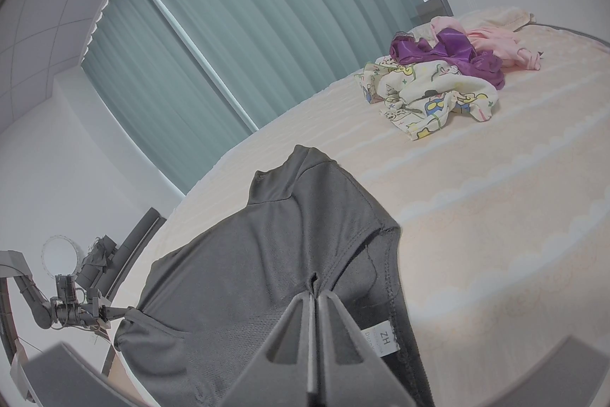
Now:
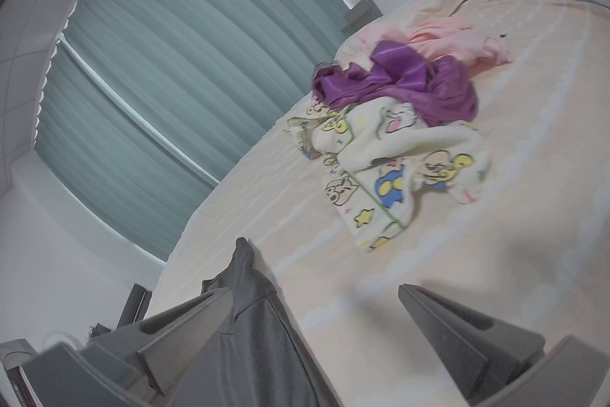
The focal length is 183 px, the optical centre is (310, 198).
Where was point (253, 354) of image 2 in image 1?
[313, 193]
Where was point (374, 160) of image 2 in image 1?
[427, 91]
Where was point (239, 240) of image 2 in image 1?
[297, 146]
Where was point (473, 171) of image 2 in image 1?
[486, 101]
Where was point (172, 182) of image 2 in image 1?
[213, 119]
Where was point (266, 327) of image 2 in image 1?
[328, 177]
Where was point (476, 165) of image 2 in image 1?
[489, 99]
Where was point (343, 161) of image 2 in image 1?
[405, 93]
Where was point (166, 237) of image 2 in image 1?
[192, 170]
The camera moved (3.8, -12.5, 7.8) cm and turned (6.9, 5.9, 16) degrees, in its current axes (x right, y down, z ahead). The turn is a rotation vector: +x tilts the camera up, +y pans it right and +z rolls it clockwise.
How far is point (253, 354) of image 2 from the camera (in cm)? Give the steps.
In image 1: (313, 193)
Lens distortion: too large to triangulate
Depth ≈ 13.7 cm
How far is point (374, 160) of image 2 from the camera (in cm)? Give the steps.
In image 1: (427, 91)
Lens distortion: too large to triangulate
Depth ≈ 16.4 cm
